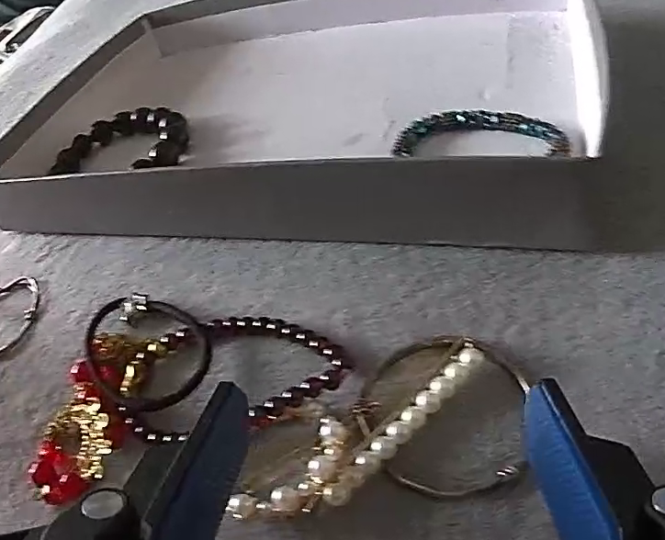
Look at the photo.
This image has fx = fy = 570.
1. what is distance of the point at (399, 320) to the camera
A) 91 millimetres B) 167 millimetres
B)
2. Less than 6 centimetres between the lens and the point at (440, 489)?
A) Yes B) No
B)
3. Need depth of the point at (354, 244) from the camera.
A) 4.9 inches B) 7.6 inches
B)
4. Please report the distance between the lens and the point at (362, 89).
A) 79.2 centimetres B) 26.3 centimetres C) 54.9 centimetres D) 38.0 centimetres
B)
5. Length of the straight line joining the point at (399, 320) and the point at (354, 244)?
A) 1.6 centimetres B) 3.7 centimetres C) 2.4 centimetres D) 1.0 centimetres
B)
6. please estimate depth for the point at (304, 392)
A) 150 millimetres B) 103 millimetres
A)
